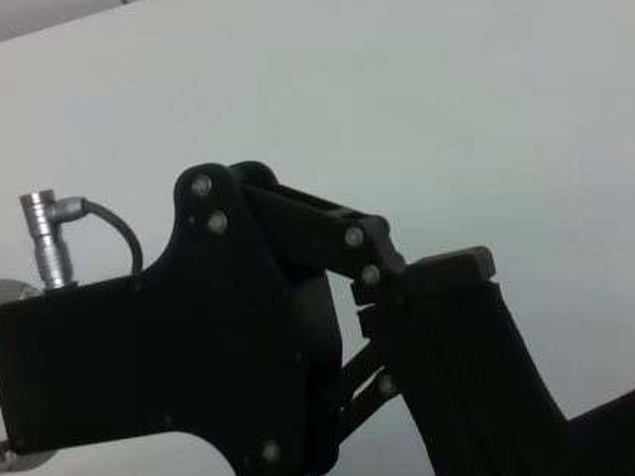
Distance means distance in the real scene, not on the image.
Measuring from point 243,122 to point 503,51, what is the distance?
0.165 meters

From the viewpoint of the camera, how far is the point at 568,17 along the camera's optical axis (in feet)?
1.850

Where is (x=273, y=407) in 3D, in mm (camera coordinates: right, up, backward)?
(-10, -39, -212)

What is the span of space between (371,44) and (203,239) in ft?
1.272

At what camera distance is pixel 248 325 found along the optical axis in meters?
0.214

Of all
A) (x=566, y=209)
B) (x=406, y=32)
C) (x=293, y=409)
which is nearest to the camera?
(x=293, y=409)

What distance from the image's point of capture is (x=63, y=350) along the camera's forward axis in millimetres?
230

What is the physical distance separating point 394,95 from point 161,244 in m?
0.165

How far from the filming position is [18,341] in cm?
23.4

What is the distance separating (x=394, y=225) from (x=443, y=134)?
73mm

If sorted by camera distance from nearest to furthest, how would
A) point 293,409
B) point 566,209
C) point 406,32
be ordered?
1. point 293,409
2. point 566,209
3. point 406,32

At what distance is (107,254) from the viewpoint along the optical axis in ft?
1.640

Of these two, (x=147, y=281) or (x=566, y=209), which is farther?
(x=566, y=209)

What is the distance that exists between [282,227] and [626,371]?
9.54 inches

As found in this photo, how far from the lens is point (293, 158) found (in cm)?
52.4

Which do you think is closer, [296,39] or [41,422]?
[41,422]

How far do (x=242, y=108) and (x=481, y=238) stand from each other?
181 mm

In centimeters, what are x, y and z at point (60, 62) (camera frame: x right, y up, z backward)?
(-17.2, 11.8, -62.2)

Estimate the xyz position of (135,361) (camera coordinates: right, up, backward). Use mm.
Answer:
(-44, -30, -223)

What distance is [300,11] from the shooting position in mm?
615

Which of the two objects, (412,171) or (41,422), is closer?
(41,422)

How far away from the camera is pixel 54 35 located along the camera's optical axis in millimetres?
644

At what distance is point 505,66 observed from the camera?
544mm
